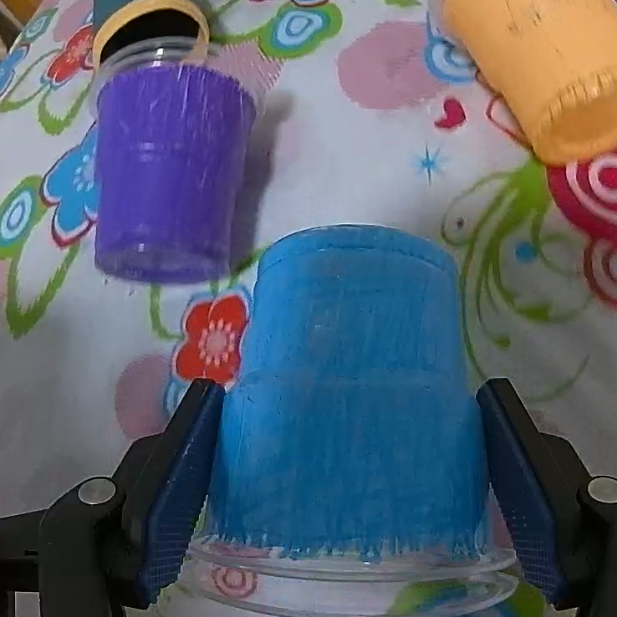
**Question:** Depth of the purple cup at (170, 148) from the viewer?
**Answer:** 0.171 metres

**Question:** Edge to edge, how wide is the blue cup at (352, 439)?
**Answer:** 0.048 metres

**Question:** I want to know how far the blue cup at (352, 439) is from the purple cup at (170, 148).
**Answer:** 0.126 metres

**Question:** What distance separates the blue cup at (352, 439) from the camera?
**Answer:** 0.087 metres

